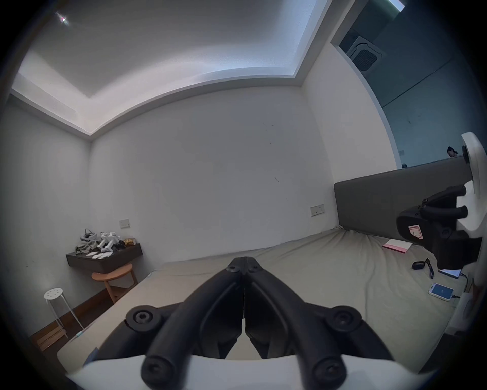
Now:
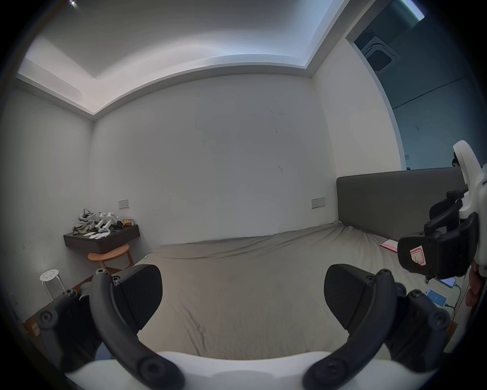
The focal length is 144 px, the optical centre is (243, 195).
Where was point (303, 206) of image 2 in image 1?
[303, 215]
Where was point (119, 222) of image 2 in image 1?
[121, 241]
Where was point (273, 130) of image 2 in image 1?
[267, 143]
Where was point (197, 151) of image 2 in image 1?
[194, 168]
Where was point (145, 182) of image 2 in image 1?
[145, 201]
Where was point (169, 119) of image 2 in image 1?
[164, 137]
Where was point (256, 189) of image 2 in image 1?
[255, 201]
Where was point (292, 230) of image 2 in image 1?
[293, 239]
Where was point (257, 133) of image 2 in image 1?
[252, 147]
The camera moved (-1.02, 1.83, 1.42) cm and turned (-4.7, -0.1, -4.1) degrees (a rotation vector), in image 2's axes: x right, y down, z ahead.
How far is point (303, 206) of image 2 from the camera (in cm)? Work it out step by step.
Match in image 1: (303, 215)
Lens distortion: small
With the camera's turn undone = (303, 215) rotated by (4.7, 0.1, 4.1) degrees = (302, 207)
Shift in x = 302 - 303 = -1 px, too small to triangulate
Depth by eye ≈ 142.2 cm
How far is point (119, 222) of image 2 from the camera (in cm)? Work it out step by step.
Match in image 1: (121, 241)
Lens distortion: too large to triangulate
Depth by eye ≈ 109.9 cm
